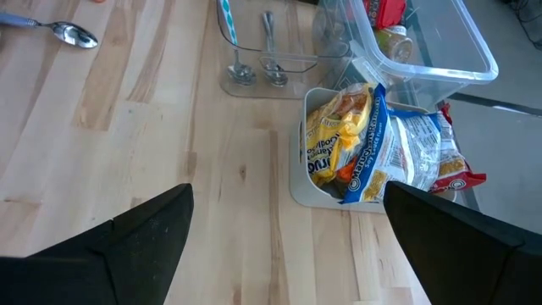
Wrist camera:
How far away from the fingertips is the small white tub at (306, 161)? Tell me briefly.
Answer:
The small white tub at (306, 161) is 20 cm away.
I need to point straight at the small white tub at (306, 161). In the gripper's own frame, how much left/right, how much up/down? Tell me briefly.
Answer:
Shift 3 cm right and 6 cm down.
